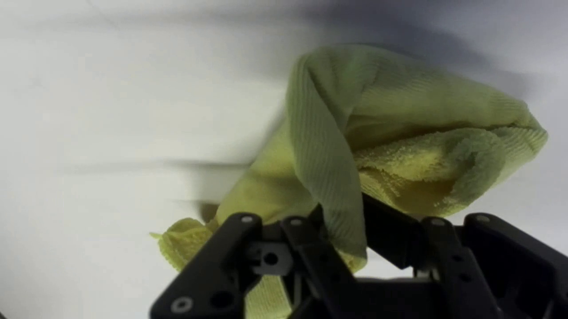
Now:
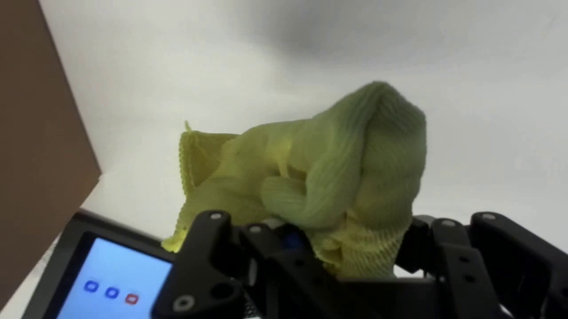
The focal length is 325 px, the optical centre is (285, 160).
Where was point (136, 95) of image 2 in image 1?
[36, 276]
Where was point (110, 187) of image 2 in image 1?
out of view
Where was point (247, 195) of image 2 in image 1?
moved
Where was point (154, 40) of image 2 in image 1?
[32, 223]
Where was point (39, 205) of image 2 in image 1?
out of view
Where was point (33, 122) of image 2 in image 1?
out of view
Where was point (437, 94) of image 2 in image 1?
hidden
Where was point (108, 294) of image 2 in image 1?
out of view
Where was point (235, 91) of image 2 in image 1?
[156, 260]
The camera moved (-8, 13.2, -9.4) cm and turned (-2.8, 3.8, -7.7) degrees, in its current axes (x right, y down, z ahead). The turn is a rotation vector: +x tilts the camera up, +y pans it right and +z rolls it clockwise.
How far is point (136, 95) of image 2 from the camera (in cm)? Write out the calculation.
Same point in image 1: (36, 276)
Lens distortion: small
Without the rotation = (36, 276) rotated by (2.8, -3.8, 7.7) degrees = (-9, 227)
Disparity in x = -9 - 136 = -145 px
Pixels from centre = -9 - 285 = -294 px
Depth = (focal length * move right - pixels from centre * move ahead) / disparity = (325 * (-8) - (-294) * (-9.4)) / (-145) = (-2600 - 2763.6) / (-145) = -5363.6 / (-145) = 37.0 cm
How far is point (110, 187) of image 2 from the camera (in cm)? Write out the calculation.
Same point in image 1: out of view, so can't triangulate
Depth: about 45.2 cm
